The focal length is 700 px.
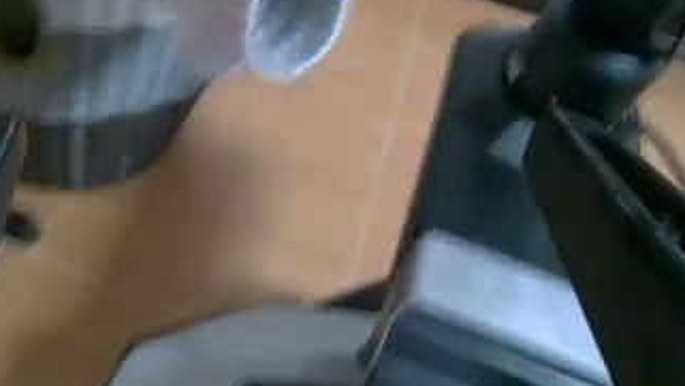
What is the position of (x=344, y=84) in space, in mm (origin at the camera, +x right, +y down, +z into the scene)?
(0, -190, 1221)

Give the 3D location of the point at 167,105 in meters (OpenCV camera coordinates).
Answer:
(-0.218, -0.109, 0.843)

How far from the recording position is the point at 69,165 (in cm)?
87.5

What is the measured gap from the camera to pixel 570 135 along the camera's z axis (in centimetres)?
22.0

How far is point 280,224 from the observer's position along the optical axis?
1019mm

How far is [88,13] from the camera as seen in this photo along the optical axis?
668mm

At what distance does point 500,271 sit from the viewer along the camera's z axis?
404mm

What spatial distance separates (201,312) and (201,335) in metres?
0.288

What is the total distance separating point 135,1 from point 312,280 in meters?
0.472

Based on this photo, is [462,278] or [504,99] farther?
[504,99]

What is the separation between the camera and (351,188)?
3.626 feet

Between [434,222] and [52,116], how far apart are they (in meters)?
0.540

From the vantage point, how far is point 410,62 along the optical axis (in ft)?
4.267

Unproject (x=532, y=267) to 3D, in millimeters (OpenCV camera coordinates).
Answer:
(103, 41, 412)

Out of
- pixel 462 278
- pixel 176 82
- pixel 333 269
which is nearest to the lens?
pixel 462 278

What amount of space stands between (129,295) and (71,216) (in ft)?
0.467

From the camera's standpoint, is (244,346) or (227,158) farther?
(227,158)

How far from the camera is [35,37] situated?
0.625 metres

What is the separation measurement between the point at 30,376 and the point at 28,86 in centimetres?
34.8

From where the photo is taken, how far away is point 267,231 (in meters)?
1.006

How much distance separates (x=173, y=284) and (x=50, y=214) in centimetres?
19.8

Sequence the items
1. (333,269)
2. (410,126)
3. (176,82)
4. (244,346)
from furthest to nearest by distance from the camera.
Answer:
1. (410,126)
2. (333,269)
3. (176,82)
4. (244,346)

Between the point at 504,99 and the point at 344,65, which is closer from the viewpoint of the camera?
the point at 504,99
